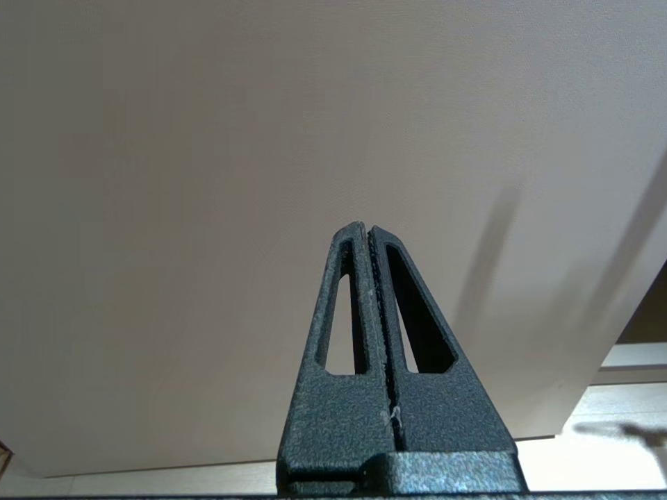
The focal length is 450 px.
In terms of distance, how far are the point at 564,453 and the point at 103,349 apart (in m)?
0.793

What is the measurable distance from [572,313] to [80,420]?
74.3 centimetres

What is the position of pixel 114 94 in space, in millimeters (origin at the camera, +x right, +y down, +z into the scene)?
(-186, -132, 378)

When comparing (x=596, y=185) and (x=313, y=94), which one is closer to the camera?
(x=313, y=94)

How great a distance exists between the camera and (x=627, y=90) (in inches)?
16.06

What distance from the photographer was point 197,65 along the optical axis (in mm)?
368

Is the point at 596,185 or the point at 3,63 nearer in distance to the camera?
the point at 3,63

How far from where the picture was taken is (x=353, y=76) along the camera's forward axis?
0.383 meters

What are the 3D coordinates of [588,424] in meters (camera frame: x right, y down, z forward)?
(0.483, 0.331, 0.850)

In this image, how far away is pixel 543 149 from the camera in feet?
1.443

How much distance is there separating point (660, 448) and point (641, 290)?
43.8cm

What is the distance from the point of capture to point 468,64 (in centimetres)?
38.3

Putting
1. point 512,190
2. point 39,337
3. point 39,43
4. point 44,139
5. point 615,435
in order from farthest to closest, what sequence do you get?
point 615,435, point 39,337, point 512,190, point 44,139, point 39,43

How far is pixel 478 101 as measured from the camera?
404mm

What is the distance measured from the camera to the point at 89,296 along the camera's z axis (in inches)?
20.64

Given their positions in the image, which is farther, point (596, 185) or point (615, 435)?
point (615, 435)

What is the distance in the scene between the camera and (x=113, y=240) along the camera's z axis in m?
0.475

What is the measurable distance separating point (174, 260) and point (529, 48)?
0.403 meters

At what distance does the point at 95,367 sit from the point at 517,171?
1.921ft

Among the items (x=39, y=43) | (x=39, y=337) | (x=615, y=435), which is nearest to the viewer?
(x=39, y=43)

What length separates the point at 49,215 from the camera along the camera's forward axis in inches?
17.71

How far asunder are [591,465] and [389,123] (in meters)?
0.752

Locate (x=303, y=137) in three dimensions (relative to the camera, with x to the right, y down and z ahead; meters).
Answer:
(-0.028, -0.104, 0.415)
